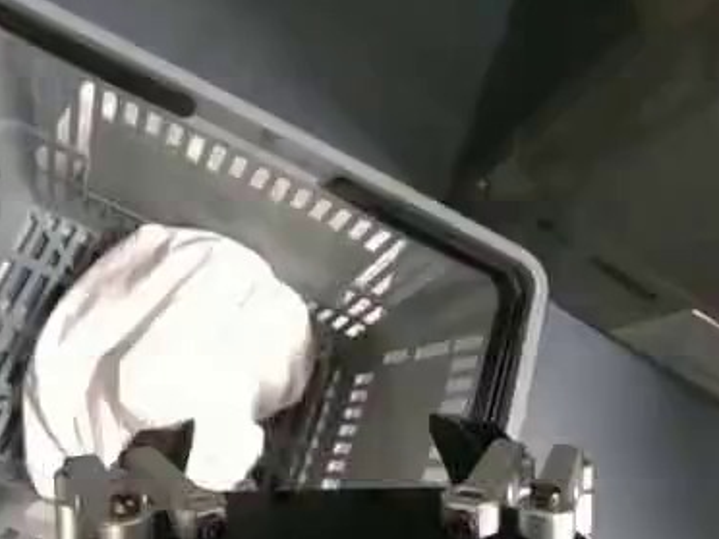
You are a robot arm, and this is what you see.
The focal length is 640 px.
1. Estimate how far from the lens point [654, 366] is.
0.841 meters.
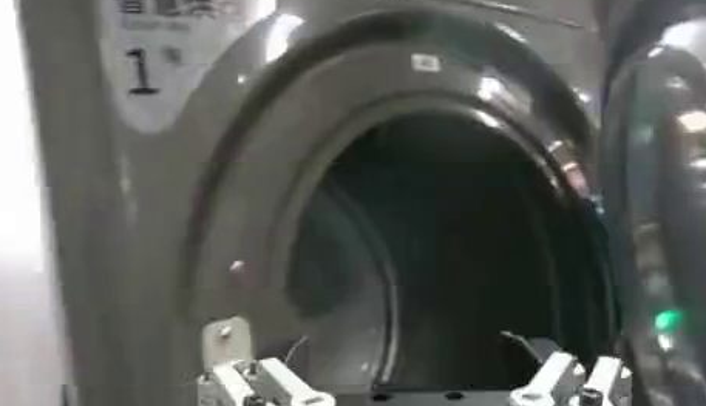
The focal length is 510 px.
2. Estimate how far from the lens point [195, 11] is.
0.383 meters.
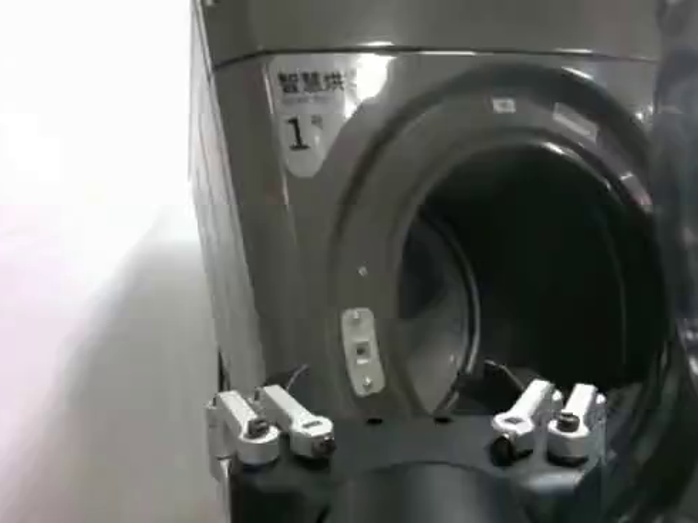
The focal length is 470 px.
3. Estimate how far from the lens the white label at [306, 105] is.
0.484 meters.
